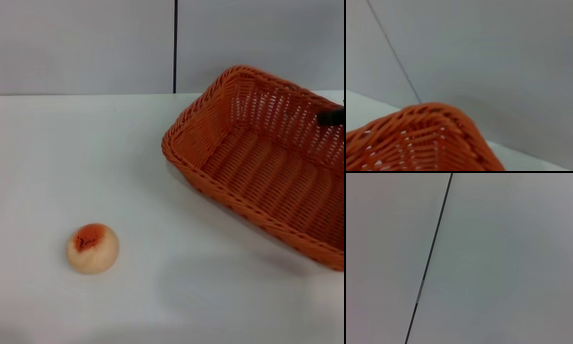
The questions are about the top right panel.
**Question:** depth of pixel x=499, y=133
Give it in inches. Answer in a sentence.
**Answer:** Pixel x=499, y=133 appears at a camera distance of 13.1 in.

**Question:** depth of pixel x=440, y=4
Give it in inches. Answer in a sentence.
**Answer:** Pixel x=440, y=4 appears at a camera distance of 10.5 in.

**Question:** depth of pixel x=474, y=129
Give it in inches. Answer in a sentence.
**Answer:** Pixel x=474, y=129 appears at a camera distance of 9.7 in.

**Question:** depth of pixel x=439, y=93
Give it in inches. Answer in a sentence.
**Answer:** Pixel x=439, y=93 appears at a camera distance of 13.5 in.

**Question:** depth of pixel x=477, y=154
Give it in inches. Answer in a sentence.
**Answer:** Pixel x=477, y=154 appears at a camera distance of 9.2 in.

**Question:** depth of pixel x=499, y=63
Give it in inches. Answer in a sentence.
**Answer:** Pixel x=499, y=63 appears at a camera distance of 10.7 in.

